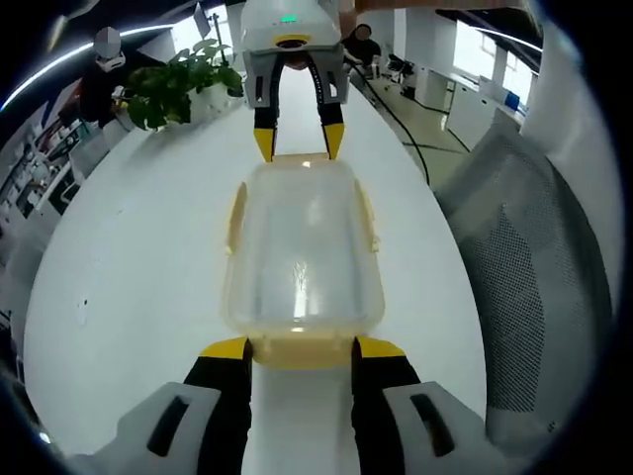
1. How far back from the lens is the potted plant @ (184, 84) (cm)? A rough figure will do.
37 centimeters.
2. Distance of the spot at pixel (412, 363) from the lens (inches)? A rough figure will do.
6 inches.
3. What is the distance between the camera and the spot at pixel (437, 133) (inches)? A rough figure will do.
81 inches.
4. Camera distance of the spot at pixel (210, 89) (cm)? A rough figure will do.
44 centimeters.
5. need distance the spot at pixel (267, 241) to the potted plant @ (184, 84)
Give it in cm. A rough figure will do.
53 centimeters.
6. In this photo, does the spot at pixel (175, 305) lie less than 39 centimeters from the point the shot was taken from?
Yes.
